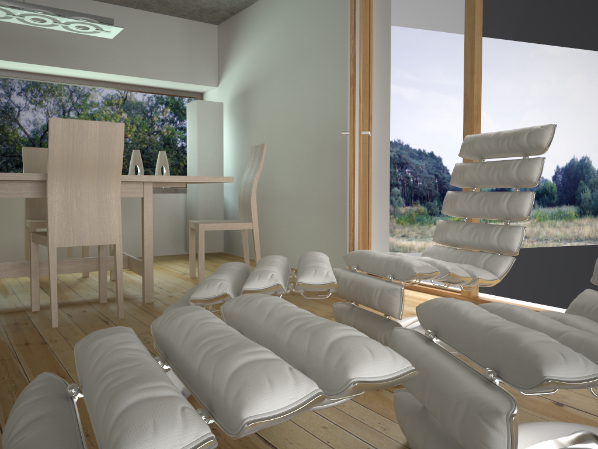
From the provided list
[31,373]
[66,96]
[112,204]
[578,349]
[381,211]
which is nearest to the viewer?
[578,349]

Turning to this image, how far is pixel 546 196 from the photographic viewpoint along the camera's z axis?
8.97 feet

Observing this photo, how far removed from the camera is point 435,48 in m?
18.7

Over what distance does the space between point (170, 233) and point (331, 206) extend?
210 centimetres

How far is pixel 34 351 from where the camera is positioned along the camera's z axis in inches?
84.7

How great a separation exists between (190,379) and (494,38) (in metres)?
2.77

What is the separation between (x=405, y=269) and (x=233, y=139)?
358 centimetres

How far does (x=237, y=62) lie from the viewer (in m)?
5.23

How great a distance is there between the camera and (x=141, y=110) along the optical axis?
558cm

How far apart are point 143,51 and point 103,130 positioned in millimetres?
2848

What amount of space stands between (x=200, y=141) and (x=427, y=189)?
1479 cm

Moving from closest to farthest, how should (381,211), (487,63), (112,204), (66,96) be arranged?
(112,204)
(487,63)
(381,211)
(66,96)

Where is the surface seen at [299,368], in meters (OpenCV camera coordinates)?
(0.00, 0.27, 0.87)

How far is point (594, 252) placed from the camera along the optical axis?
2537mm

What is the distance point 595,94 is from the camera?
252 cm

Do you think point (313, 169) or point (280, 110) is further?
point (280, 110)

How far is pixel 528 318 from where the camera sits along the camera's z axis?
1.24m

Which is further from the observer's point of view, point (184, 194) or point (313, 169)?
point (184, 194)

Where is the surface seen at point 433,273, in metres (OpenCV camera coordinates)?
(0.53, 0.25, 2.03)

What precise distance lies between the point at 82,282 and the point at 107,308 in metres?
0.98

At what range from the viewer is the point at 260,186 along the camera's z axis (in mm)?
4892

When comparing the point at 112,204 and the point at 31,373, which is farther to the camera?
the point at 112,204

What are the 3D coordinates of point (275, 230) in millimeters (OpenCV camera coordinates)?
(-209, 191, 4682)
